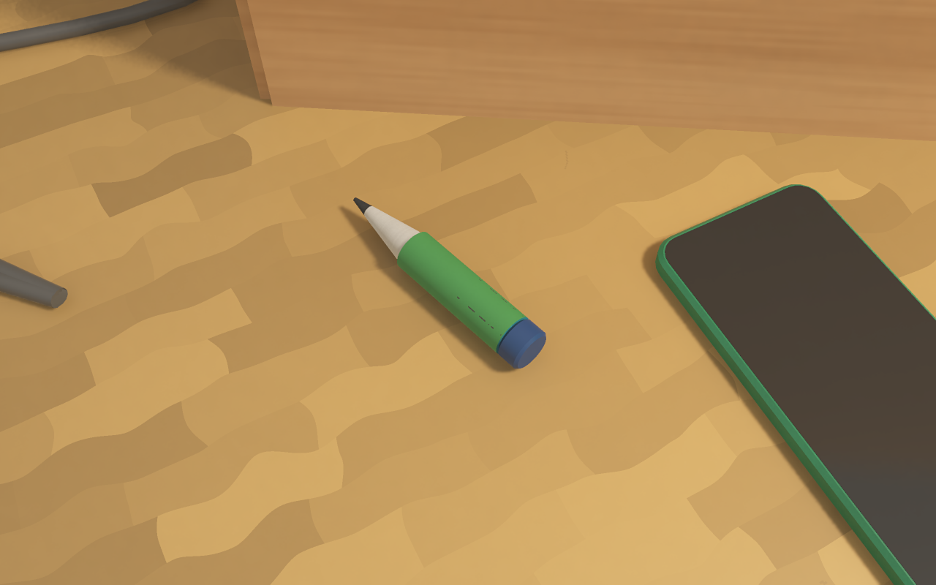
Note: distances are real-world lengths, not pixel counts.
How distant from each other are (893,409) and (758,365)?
0.137 ft

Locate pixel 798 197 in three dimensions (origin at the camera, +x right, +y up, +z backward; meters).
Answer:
(0.117, 0.034, -0.324)

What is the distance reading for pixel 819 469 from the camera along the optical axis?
270mm

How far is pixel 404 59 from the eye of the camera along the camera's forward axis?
0.333 m

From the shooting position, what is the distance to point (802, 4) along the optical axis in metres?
0.301

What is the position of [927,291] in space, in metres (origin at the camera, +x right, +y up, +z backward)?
(0.157, 0.000, -0.313)

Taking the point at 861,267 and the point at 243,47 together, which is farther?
the point at 243,47

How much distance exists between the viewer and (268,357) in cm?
29.7

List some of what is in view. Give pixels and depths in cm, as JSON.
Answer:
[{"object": "marker", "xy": [459, 289], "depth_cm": 29.5}]

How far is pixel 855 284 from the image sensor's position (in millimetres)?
305

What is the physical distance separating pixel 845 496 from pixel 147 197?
0.254 metres

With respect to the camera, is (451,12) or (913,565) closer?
(913,565)

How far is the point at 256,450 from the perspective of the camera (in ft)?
0.918

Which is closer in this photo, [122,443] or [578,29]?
[122,443]

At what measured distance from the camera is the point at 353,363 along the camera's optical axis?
296 mm

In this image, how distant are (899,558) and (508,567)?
0.109m

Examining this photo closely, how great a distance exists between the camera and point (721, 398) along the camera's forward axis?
11.43 inches

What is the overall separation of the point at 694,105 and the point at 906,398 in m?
0.130
